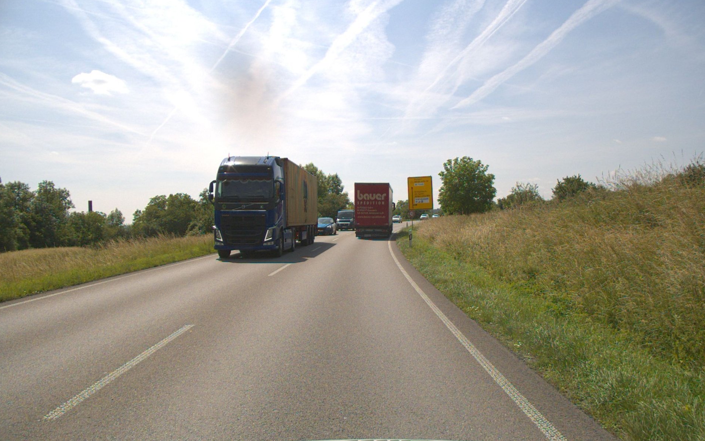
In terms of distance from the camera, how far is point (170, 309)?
1015cm

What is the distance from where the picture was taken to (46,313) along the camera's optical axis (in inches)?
395

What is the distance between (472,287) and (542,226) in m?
3.53

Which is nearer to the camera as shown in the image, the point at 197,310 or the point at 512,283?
the point at 197,310

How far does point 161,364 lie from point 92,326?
2.81 metres

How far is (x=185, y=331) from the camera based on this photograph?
8.12 metres

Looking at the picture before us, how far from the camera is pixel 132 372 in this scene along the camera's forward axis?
5.99m

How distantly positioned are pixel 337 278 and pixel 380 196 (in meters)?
28.1

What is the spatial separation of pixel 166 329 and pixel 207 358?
1.86m

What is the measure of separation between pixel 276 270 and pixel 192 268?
292cm

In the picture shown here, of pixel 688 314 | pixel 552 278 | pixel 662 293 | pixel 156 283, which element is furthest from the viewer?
pixel 156 283

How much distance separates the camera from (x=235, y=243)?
23.9 m

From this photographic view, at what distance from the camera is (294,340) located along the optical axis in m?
7.54

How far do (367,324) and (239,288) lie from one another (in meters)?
5.26

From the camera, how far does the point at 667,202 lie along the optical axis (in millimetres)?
12148

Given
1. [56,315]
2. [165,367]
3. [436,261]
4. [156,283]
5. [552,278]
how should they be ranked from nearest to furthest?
[165,367]
[56,315]
[552,278]
[156,283]
[436,261]

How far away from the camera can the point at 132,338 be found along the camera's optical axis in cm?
770

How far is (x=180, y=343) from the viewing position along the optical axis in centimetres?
739

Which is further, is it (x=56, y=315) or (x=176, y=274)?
(x=176, y=274)

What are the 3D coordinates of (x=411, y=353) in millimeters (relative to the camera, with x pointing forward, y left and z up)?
(6878, -682, -1459)

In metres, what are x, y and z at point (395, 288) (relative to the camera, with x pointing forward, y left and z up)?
(13.38, -0.95, -1.44)

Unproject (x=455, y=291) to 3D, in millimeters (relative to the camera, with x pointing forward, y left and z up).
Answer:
(12329, -2124, -1396)

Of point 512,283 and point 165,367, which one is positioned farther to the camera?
point 512,283
